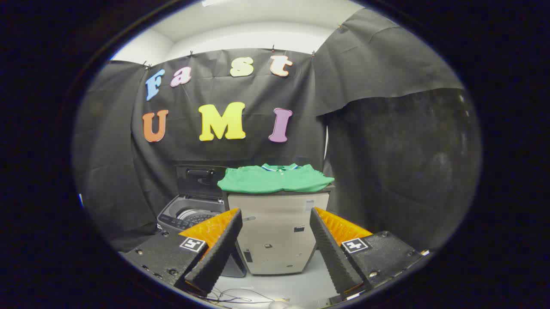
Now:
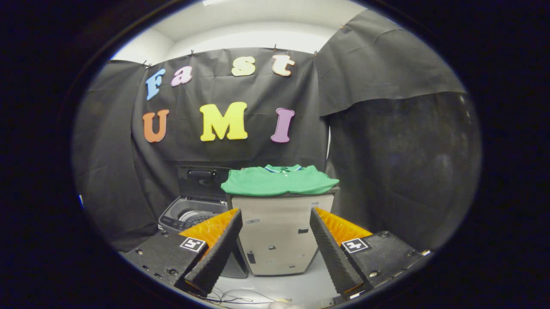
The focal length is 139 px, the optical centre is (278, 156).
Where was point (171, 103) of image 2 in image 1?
[171, 103]
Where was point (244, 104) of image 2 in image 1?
[242, 105]
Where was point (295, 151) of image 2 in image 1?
[293, 150]
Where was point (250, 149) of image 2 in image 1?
[248, 149]
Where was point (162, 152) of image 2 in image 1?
[161, 152]
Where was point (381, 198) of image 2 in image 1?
[379, 197]
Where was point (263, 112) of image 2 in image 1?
[261, 112]
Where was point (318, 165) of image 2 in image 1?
[315, 164]
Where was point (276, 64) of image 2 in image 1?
[274, 64]
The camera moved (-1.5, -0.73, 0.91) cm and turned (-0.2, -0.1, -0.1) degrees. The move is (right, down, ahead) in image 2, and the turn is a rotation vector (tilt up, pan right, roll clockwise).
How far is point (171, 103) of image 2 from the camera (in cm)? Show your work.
Match in image 1: (171, 103)
Lens distortion: too large to triangulate
Estimated depth: about 79.9 cm
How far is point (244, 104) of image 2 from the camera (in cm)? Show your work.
Match in image 1: (242, 105)
Lens distortion: too large to triangulate
Estimated depth: about 94.2 cm
